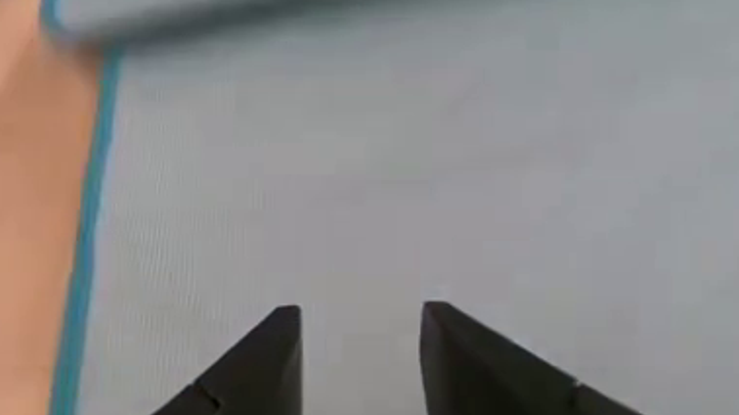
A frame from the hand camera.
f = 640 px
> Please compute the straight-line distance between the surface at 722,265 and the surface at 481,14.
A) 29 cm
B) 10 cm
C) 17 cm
B) 10 cm
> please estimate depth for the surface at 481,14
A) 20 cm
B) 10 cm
A) 20 cm
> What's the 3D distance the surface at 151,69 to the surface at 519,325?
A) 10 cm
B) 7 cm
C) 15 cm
C) 15 cm
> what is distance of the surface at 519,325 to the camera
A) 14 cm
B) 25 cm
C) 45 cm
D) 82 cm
A) 14 cm
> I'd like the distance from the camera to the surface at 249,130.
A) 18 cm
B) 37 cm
A) 18 cm
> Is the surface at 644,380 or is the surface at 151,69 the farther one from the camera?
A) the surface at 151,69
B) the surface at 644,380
A) the surface at 151,69
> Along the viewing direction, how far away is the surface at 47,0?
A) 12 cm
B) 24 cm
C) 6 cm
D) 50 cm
B) 24 cm
